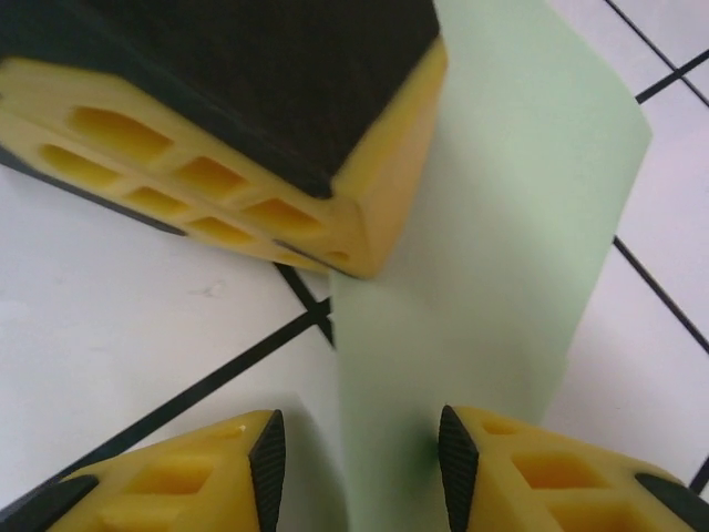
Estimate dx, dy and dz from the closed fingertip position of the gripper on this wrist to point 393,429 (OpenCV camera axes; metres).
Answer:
(0.007, 0.003, 0.011)

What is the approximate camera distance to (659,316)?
140 millimetres

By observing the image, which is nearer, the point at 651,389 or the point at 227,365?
the point at 227,365

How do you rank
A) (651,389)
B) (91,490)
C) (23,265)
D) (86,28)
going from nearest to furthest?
(86,28)
(91,490)
(23,265)
(651,389)

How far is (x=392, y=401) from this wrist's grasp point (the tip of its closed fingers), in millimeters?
15

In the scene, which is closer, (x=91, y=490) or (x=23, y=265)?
(x=91, y=490)

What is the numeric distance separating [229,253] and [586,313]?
0.350ft

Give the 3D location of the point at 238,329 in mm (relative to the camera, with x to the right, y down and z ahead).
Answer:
(-28, 14, 105)

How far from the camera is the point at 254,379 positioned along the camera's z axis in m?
0.102

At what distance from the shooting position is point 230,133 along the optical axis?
0.132 ft

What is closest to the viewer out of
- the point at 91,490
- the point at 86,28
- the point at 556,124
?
the point at 86,28

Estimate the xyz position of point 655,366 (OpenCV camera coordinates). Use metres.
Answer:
(0.092, 0.029, 0.133)

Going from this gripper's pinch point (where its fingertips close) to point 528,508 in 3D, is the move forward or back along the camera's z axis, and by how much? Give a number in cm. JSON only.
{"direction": "back", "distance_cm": 3.7}

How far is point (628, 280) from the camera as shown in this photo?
0.466 feet

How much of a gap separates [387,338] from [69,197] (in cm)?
8.6

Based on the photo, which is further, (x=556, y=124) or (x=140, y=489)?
(x=556, y=124)

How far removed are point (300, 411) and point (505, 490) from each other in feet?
0.178

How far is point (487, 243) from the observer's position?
13.3cm

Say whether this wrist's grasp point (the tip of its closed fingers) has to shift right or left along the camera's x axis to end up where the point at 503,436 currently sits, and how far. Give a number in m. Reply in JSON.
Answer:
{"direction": "right", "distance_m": 0.024}

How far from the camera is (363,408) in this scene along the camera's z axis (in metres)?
0.104

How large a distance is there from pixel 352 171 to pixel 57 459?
0.282 feet

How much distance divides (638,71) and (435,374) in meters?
0.168

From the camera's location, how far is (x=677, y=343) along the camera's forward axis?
13.8 cm

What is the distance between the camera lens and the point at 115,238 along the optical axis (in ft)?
0.347

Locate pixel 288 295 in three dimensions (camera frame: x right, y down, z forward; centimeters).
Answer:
(-1.7, 0.6, 11.1)

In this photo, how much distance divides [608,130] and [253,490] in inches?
6.88

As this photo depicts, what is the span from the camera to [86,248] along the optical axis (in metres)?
0.103
